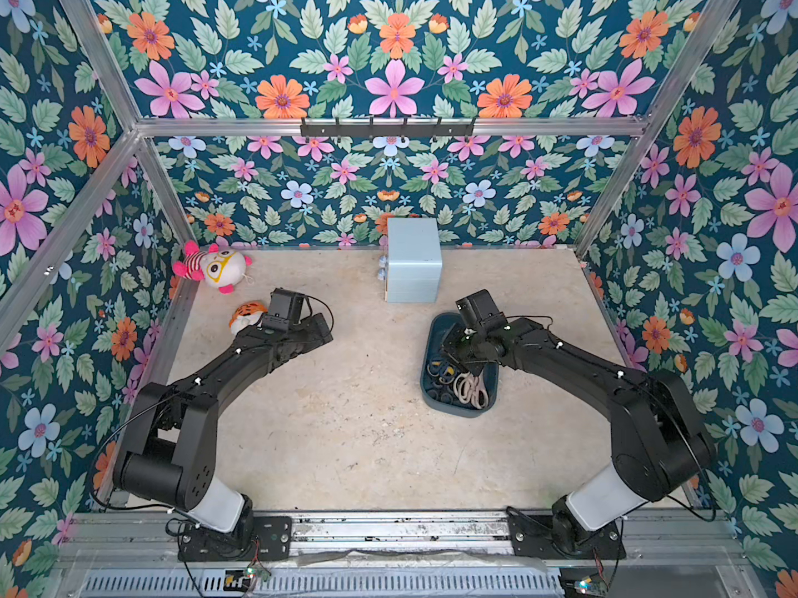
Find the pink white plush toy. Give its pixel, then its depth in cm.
(223, 269), 108.8 cm
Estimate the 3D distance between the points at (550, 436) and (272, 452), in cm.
59.5
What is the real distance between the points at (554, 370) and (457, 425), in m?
0.368
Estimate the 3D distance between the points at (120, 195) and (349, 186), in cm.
55.1
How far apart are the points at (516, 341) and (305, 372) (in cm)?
52.8
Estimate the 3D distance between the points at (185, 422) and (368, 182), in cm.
80.4
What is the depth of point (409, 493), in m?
0.809
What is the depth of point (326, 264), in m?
1.200
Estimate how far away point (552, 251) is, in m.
1.239
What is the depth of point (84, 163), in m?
0.821
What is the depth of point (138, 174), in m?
1.006
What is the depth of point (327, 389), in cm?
94.6
